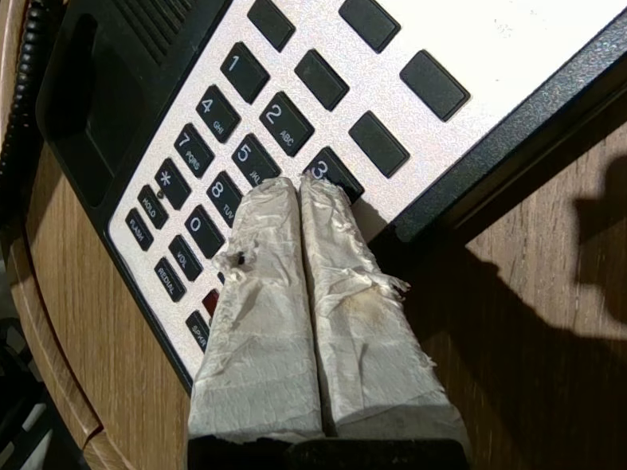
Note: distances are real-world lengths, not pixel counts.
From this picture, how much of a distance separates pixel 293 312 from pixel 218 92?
8.6cm

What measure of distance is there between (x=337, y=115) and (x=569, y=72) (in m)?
0.048

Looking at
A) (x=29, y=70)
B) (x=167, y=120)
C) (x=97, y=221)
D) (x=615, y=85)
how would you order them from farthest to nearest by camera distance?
(x=29, y=70) → (x=97, y=221) → (x=167, y=120) → (x=615, y=85)

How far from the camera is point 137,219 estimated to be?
0.596 ft

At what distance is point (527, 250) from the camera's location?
0.489 feet

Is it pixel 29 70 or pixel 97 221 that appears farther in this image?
pixel 29 70

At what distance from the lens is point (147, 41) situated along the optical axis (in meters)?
0.167

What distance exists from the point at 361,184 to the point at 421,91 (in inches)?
0.98

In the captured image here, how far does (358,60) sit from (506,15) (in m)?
0.032

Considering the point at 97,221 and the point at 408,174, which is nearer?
the point at 408,174

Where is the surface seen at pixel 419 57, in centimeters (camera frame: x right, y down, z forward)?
(2.2, -3.7, 10.9)

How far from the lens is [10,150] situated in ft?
0.858

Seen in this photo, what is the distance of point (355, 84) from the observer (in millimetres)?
119

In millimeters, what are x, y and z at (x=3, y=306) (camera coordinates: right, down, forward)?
(-343, 79, 530)

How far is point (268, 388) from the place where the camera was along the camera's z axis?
0.073 meters

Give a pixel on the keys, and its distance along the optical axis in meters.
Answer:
[249,72], 0.138 meters

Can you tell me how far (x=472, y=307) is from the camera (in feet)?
0.523

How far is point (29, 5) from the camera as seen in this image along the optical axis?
10.68 inches
